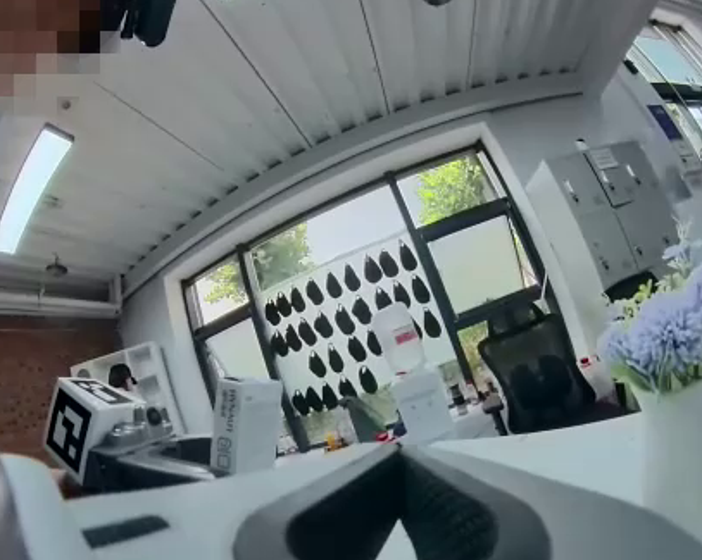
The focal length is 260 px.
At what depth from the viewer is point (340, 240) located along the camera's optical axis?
8.326 feet

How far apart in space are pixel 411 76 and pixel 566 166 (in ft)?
4.377

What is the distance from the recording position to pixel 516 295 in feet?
6.328

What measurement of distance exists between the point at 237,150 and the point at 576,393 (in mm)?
2847

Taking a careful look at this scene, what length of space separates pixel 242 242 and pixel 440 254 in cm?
202.5

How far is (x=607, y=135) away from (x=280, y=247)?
3390mm

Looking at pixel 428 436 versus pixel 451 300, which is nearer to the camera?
pixel 428 436

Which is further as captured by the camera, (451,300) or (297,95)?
(451,300)

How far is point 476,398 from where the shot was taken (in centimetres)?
168.6

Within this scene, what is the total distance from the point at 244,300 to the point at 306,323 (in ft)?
2.524

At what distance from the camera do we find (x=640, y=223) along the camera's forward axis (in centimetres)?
105.3

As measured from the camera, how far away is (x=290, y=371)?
8.079ft

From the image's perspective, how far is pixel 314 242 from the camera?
2619 mm

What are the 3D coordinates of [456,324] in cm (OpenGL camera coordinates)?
(86.2, -36.2, -200.1)

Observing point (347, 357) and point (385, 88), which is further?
point (347, 357)

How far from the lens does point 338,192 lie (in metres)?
2.541

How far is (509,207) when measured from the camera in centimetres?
202.5

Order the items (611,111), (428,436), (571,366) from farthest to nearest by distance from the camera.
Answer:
(611,111), (428,436), (571,366)

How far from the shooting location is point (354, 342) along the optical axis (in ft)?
7.599

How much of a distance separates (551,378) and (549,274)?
108.8 centimetres

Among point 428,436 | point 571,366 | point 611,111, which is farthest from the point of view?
point 611,111

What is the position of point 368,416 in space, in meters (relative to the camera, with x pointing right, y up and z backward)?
(0.107, -1.074, -1.891)

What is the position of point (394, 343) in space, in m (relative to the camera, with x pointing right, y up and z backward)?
(0.272, -0.412, -1.631)
